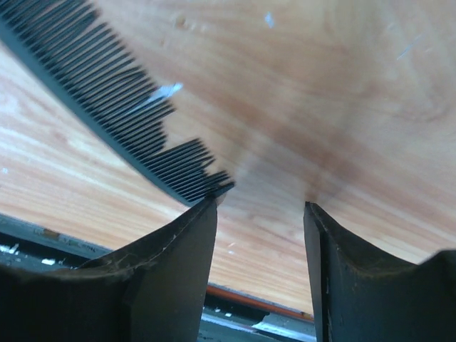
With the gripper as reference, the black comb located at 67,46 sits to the left.
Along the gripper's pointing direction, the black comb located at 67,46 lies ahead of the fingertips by 0.017 meters.
